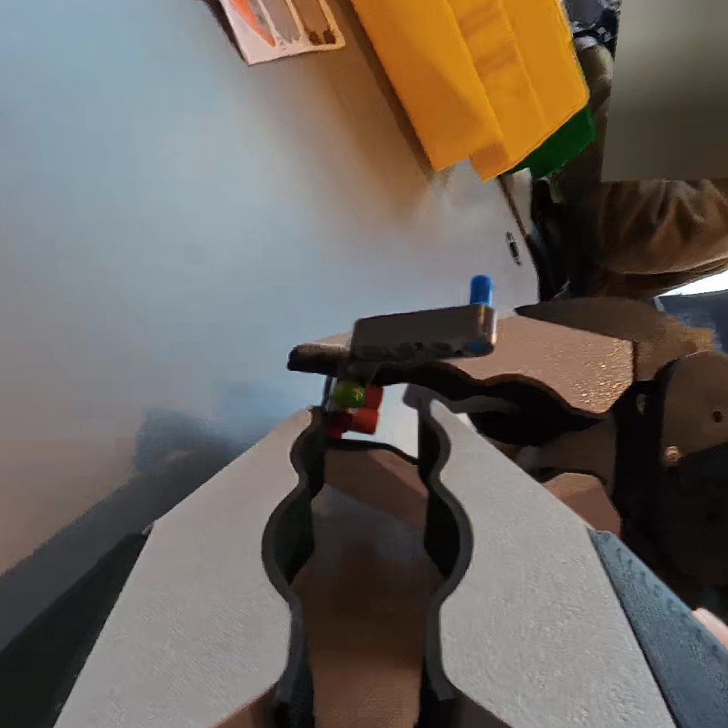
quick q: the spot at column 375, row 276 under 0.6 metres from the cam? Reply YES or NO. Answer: YES.
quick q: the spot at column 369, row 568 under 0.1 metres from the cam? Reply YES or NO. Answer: NO.
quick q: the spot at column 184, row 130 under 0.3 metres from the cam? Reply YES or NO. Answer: YES.
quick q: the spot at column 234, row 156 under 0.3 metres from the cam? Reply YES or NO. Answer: YES.
